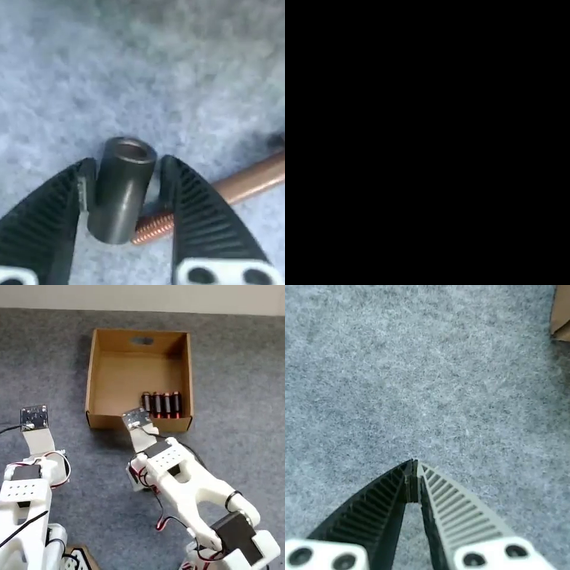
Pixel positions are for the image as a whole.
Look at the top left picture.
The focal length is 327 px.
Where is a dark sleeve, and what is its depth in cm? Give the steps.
Pixel: (118, 194)
Edges: (100, 240), (133, 137)
Size in the image = √((133 - 100)² + (240 - 137)²) = 108 px
Actual size ≈ 3.8 cm
Depth = focal length × actual size / size in the image = 327 × 3.8 / 108 = 11.5 cm
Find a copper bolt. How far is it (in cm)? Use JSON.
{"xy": [251, 181], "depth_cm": 11.4}
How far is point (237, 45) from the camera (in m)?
0.104
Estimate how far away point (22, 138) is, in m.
0.118
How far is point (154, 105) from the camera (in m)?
0.112
